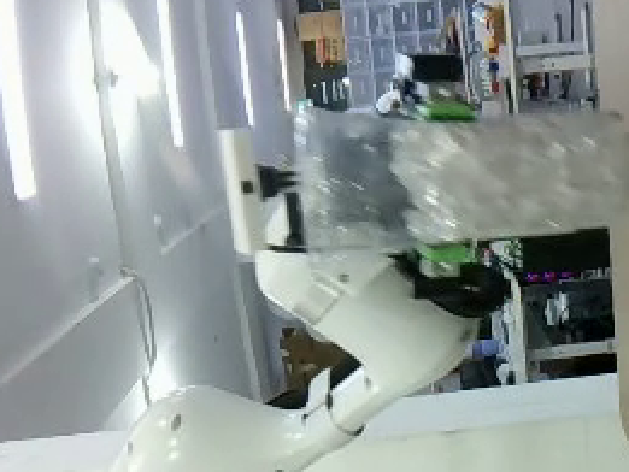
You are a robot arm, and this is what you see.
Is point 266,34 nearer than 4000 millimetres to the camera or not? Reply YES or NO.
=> NO
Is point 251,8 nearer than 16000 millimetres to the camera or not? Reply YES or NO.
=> YES
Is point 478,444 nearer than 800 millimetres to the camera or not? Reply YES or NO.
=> NO
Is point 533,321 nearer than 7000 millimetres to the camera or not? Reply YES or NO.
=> YES
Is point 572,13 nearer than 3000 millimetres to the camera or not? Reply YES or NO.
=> NO
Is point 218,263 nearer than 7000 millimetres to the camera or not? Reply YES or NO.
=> YES
